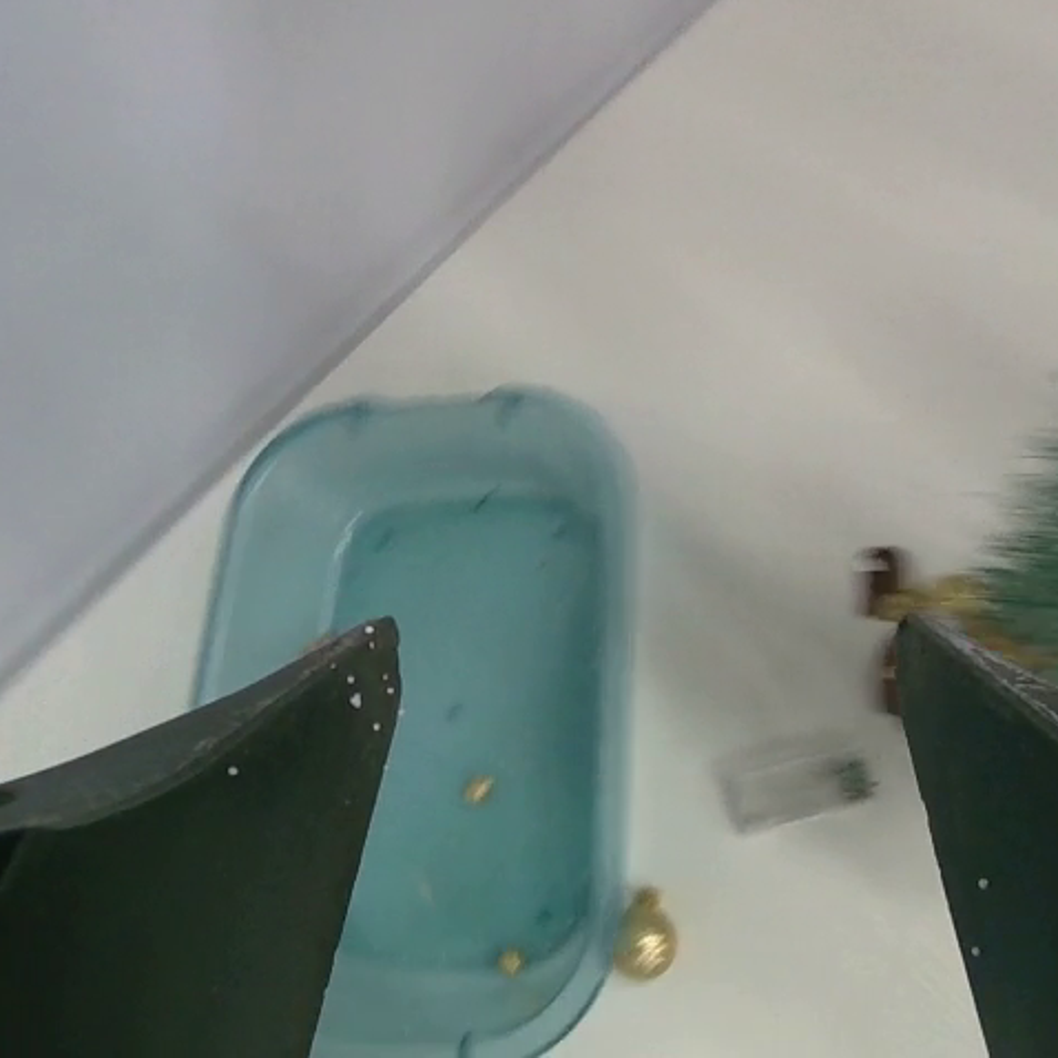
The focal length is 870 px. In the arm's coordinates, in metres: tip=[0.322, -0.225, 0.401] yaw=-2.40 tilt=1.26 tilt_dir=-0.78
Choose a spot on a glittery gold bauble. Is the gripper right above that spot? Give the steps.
Glittery gold bauble: pixel (645, 948)
Going straight down, the gripper lands at: (767, 804)
Error right in the picture ≈ -0.068 m
Error up in the picture ≈ -0.074 m
Picture right, in the arm's axes = (cos(yaw), sin(yaw)) = (cos(-2.40), sin(-2.40)) = (-0.737, -0.675)
Picture up, in the arm's axes = (-sin(yaw), cos(yaw)) = (0.675, -0.737)
Move = error right * picture right + error up * picture up = -0.068 * (-0.737, -0.675) + (-0.074) * (0.675, -0.737) = (0.000, 0.100) m
Goal = tip + move = (0.322, -0.225) + (0.000, 0.100) = (0.322, -0.125) m
Distance to move = sqrt(0.000^2 + 0.100^2) = 0.100 m
Lined up (within 0.02 m)? 0.100 >= 0.02, so no
